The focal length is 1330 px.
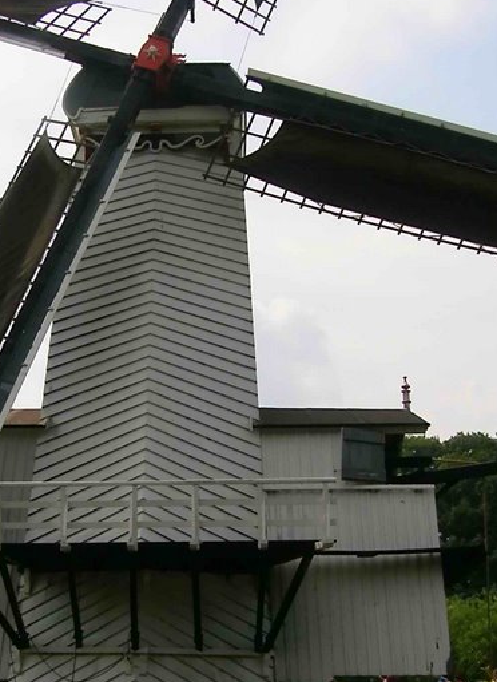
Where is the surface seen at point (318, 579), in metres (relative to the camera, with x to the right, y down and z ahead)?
(0.97, 3.30, 18.33)

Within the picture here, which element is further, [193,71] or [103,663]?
[193,71]

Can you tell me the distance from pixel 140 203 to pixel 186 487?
4703mm

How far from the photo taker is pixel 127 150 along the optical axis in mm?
19026

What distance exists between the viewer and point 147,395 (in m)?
17.7

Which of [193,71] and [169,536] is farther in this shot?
[193,71]

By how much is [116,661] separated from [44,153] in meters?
7.15

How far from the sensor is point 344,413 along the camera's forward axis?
63.2 feet

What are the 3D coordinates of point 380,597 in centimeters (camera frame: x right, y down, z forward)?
(180, 351, 1824)

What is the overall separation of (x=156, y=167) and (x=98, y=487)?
5561 mm

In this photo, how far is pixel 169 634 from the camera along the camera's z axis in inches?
672

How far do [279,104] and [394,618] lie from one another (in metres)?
7.46

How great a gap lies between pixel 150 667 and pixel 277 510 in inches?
104

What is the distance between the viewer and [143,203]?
19428 mm

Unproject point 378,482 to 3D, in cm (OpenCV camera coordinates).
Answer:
(186, 201, 1901)

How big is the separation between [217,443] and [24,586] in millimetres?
3261

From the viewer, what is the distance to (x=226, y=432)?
59.3ft

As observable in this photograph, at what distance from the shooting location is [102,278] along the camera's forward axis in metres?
19.1

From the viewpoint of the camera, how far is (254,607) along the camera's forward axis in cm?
1757

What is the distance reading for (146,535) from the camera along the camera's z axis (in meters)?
16.6
